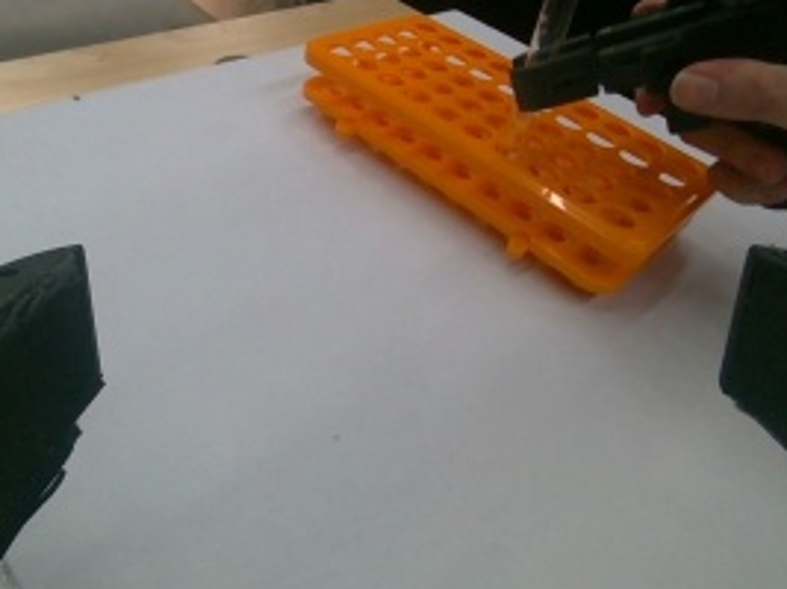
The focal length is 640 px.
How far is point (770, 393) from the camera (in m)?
0.083
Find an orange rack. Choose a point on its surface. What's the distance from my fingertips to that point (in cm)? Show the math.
Where the fingertips would meet: at (398, 267), depth ~ 11.2 cm
Orange rack: at (455, 92), depth ~ 39.5 cm
Ahead = object depth - fingertip depth = 39.5 - 11.2 = 28.3 cm
Right of the fingertips ~ 6.0 cm
Down from the fingertips ~ -10.3 cm
Total distance = sqrt(ahead**2 + right**2 + down**2) = sqrt(28.3**2 + 6.0**2 + (-10.3)**2) = 30.7 cm
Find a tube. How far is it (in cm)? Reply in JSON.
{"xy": [558, 4], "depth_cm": 31.4}
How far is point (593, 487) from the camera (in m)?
0.260
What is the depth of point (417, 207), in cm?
38.2
